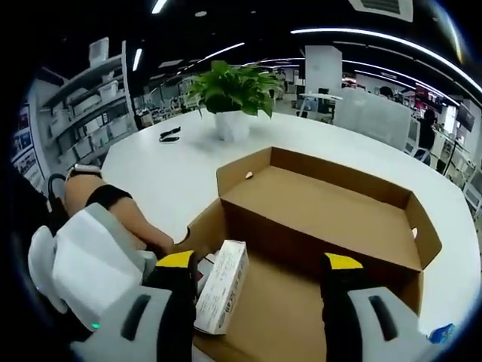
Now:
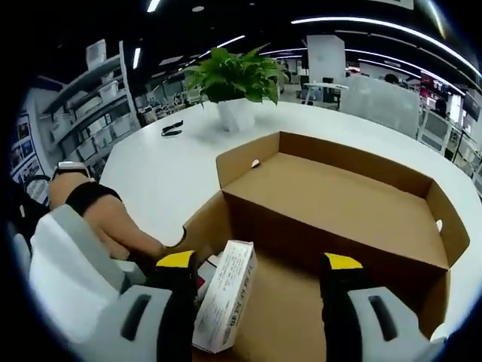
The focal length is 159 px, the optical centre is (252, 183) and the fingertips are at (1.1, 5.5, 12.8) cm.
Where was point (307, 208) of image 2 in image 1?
[293, 216]
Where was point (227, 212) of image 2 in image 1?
[223, 217]
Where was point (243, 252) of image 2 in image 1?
[237, 249]
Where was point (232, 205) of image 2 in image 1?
[228, 211]
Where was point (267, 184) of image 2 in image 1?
[261, 194]
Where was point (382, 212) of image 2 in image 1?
[360, 221]
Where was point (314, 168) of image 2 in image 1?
[302, 181]
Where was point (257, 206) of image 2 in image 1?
[251, 213]
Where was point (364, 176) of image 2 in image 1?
[348, 189]
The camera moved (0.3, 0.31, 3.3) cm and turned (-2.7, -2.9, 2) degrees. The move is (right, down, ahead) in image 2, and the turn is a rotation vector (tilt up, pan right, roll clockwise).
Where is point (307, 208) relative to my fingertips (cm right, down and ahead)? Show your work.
Match in image 1: (293, 216)
Lens distortion: small
Corrected for the turn = (293, 216) rotated by (2.7, 2.9, -2) degrees = (302, 207)
Shift in x = 302 - 307 = -5 px, too small to triangulate
Estimated depth ~ 15.0 cm
Right of the camera ~ 5.5 cm
Down from the camera ~ 2.4 cm
Offset = (right, down, depth) - fingertips = (5.5, 2.4, 15.0) - (1.1, 5.5, 12.8) = (4.4, -3.1, 2.2) cm
Between the fingers? no
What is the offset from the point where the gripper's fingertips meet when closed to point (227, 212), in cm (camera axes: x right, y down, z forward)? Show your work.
Match in image 1: (223, 217)
Lens distortion: small
Corrected for the turn = (223, 217) rotated by (2.7, 2.9, -2) degrees = (233, 210)
Shift in x = 233 - 227 = 6 px, too small to triangulate
Estimated depth ~ 19.1 cm
Right of the camera = (x - centre x) * depth / focal length = (227 - 252) * 19.1 / 159 = -3.0 cm
Down from the camera = (y - centre y) * depth / focal length = (212 - 183) * 19.1 / 159 = 3.5 cm
Offset = (right, down, depth) - fingertips = (-3.0, 3.5, 19.1) - (1.1, 5.5, 12.8) = (-4.1, -2.0, 6.3) cm
Between the fingers? no
